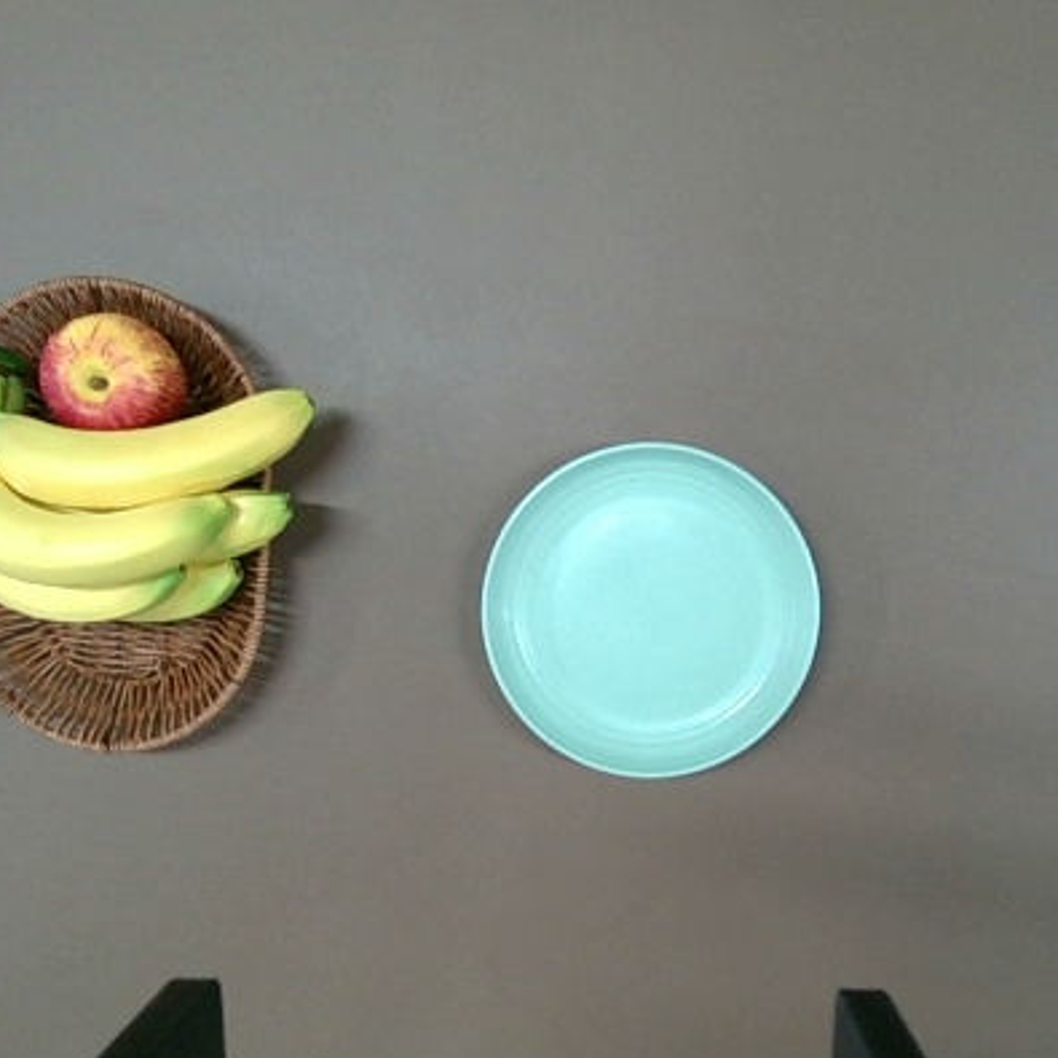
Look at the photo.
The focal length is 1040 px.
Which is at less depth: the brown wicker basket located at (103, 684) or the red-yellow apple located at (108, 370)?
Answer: The red-yellow apple
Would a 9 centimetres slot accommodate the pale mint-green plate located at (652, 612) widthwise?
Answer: No
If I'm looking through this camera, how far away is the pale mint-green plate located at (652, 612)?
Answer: About 63.3 centimetres
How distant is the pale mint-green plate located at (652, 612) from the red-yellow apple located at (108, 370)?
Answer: About 33.3 centimetres
